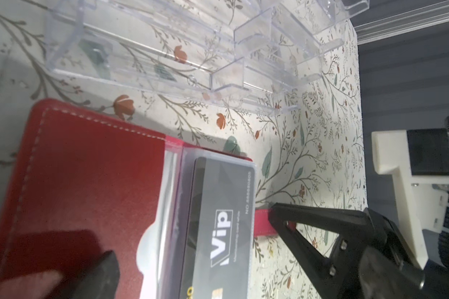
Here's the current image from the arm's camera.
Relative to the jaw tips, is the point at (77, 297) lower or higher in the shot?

lower

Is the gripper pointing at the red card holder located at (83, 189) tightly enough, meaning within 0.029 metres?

no

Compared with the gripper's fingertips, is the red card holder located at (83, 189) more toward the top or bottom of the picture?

top

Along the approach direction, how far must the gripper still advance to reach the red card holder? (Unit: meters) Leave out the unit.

0.008

